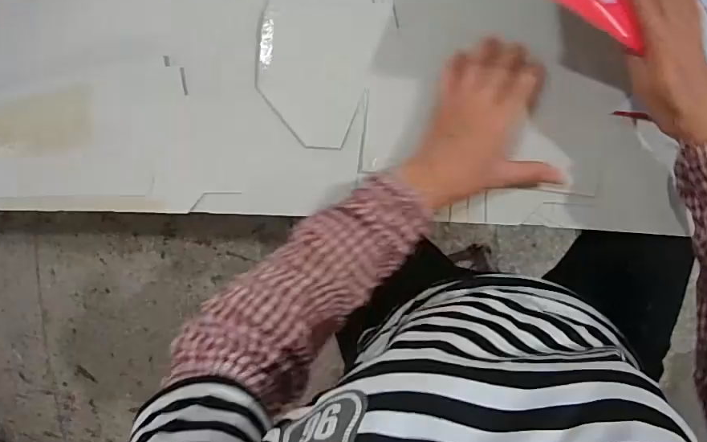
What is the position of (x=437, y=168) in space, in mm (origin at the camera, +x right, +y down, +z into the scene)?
(69, -44, 399)

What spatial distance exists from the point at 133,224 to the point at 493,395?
139.0cm

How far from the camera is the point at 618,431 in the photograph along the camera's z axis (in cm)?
19.4

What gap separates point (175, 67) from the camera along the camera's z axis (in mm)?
523

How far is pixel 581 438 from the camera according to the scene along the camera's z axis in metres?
0.195

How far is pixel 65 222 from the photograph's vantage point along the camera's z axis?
1.512m

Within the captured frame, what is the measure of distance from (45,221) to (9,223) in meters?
0.233

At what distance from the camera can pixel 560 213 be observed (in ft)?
1.424

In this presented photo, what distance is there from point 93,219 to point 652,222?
1.542 metres

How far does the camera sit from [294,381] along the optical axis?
38.0cm

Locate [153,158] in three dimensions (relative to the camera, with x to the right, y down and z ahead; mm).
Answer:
(-229, -74, 535)

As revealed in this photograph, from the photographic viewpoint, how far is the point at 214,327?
1.195ft

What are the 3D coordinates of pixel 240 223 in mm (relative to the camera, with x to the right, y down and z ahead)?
(-301, 4, 1302)

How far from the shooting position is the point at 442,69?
1.452 feet

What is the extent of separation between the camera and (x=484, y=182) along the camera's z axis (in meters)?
0.404
